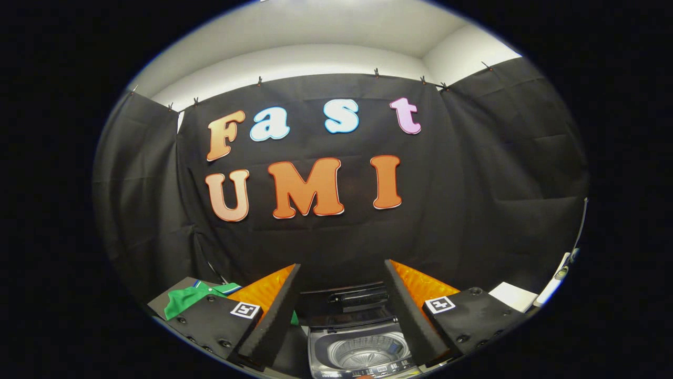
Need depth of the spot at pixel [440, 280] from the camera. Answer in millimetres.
927 millimetres
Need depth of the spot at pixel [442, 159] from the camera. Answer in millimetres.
932 millimetres
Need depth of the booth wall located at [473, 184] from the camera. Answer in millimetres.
864 millimetres
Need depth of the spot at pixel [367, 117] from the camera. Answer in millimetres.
880 millimetres
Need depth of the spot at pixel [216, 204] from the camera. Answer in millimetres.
785 millimetres
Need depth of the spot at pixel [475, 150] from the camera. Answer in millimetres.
831 millimetres
